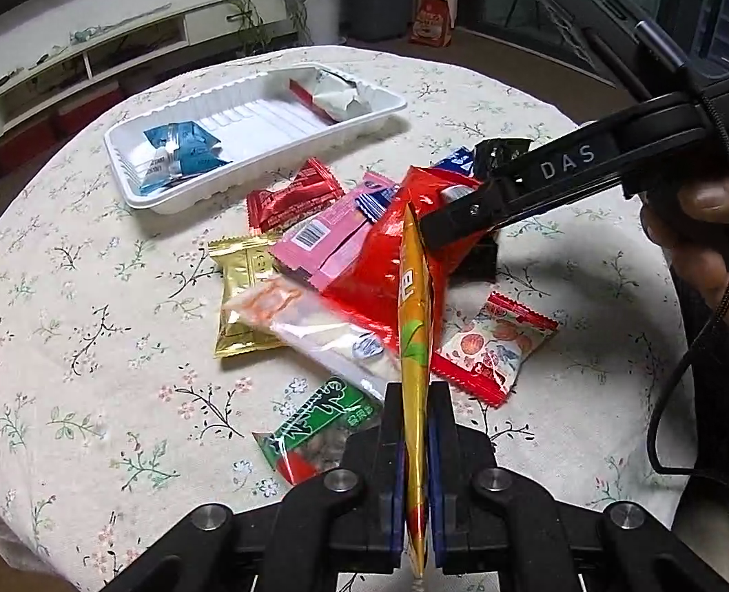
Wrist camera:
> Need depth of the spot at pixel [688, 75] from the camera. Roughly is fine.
Estimated at 10 centimetres.
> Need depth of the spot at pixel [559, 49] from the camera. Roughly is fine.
Estimated at 204 centimetres.
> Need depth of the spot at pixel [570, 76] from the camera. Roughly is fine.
Estimated at 189 centimetres.
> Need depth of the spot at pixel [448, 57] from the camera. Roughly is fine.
Estimated at 195 centimetres.
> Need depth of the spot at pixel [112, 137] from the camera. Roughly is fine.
Estimated at 38 centimetres.
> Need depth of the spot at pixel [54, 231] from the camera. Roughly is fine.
Estimated at 34 centimetres.
